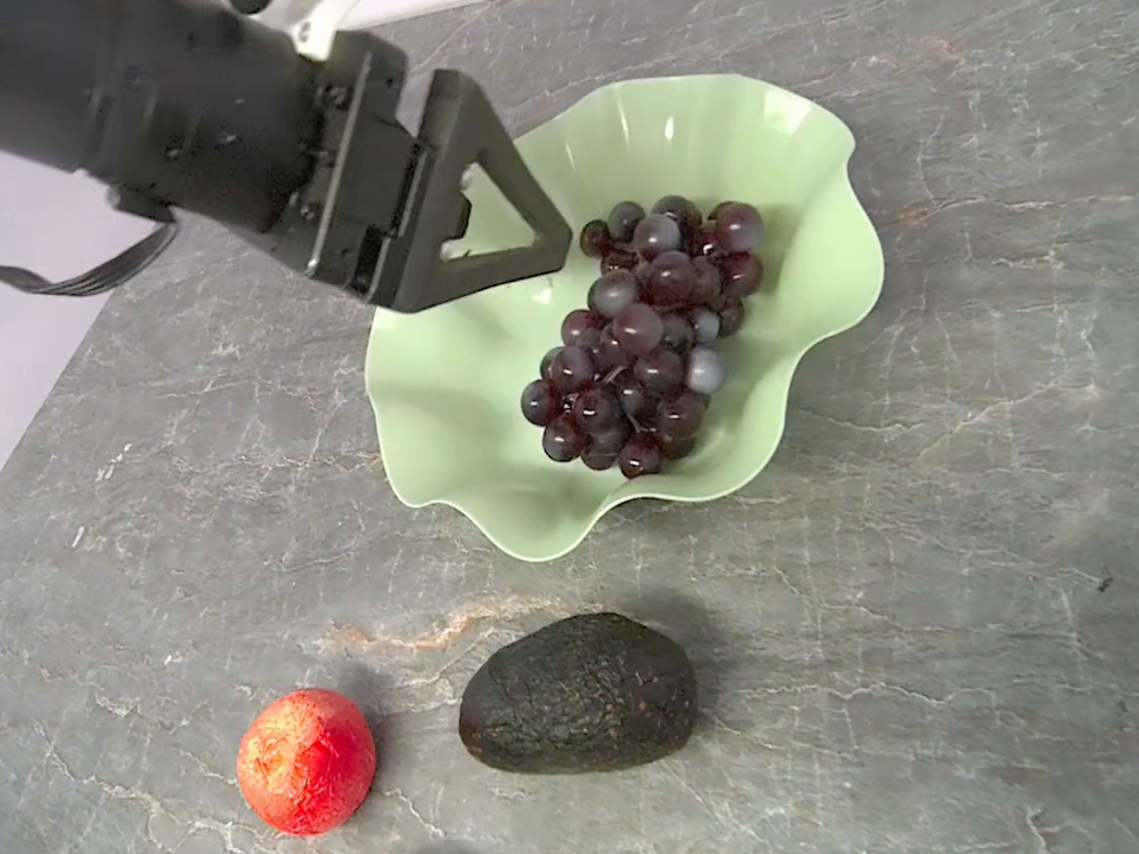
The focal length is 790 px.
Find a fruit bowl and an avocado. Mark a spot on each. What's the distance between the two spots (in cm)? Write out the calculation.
Fruit bowl: at (708, 136), depth ≈ 36.0 cm
Avocado: at (581, 701), depth ≈ 27.0 cm
Gap in the image plane ≈ 22.7 cm
Depth gap = 36.0 - 27.0 = 9.0 cm
Total distance = √(gap in the image plane² + depth gap²) = √(22.7² + 9.0²) = 24.4 cm
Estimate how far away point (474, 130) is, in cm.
23.6
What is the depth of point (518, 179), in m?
0.26
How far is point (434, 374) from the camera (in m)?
0.40
